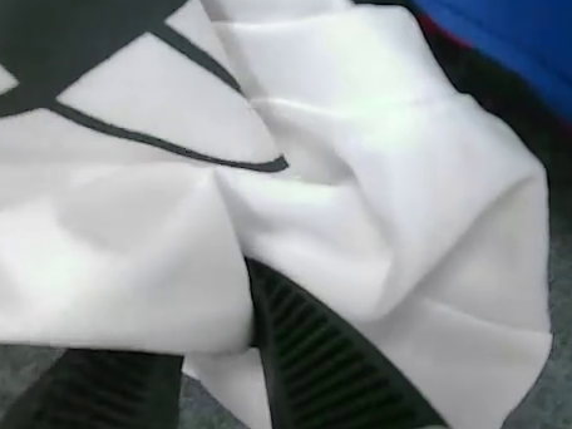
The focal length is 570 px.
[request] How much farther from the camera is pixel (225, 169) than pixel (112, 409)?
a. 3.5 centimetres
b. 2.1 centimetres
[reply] a
